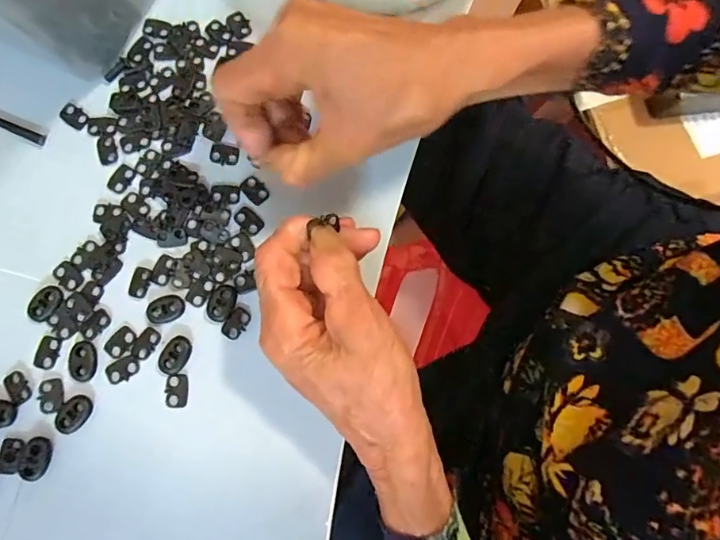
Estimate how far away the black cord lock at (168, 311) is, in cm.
28.7
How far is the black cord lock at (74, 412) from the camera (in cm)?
27.2
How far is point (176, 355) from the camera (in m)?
0.277
